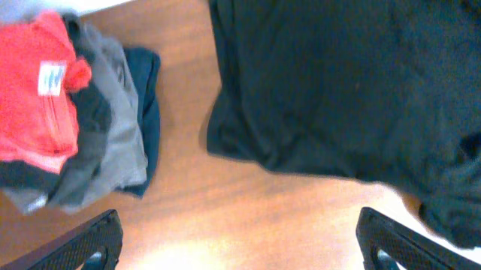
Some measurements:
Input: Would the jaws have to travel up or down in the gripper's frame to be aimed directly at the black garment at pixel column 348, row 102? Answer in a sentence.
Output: In the tool frame, the vertical direction toward the black garment at pixel column 348, row 102 is down.
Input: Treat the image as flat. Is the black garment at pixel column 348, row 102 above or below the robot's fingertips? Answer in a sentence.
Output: In the image, the black garment at pixel column 348, row 102 is above the robot's fingertips.
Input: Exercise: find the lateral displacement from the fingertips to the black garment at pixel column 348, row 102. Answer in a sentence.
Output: To be in line with the black garment at pixel column 348, row 102, the fingertips should slide 18.7 cm to the right.
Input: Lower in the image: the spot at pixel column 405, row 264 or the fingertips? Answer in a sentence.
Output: In the image, the spot at pixel column 405, row 264 appears lower than the fingertips.
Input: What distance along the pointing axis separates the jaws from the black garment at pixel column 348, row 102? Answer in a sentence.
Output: Projected onto the approach axis, the distance from the fingertips to the black garment at pixel column 348, row 102 comes to 33.8 cm.
